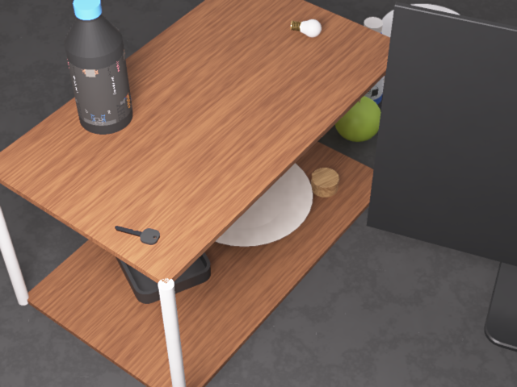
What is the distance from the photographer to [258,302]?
4.141 feet

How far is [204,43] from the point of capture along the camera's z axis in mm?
1239

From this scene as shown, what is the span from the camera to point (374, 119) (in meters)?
1.45

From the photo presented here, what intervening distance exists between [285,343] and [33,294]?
1.179 ft

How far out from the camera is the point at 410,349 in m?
1.22

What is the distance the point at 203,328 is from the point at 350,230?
0.914ft

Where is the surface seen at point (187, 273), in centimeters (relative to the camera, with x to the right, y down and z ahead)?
(-10.2, 11.4, 129.3)

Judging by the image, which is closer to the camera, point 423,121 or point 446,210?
point 423,121

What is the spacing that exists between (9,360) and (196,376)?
9.95 inches

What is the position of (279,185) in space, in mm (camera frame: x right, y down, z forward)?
(33, -12, 1407)

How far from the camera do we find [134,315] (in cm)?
124.8

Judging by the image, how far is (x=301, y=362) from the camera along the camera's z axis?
1.21m

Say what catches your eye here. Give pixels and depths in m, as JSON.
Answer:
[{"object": "key", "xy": [143, 235], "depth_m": 1.002}, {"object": "bulb", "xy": [307, 27], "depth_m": 1.233}]

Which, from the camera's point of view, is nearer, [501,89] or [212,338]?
[501,89]

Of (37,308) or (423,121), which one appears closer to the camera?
(423,121)

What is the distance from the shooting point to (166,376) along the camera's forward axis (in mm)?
1183

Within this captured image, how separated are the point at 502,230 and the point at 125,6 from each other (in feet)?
2.98

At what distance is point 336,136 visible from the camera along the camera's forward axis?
1501 millimetres
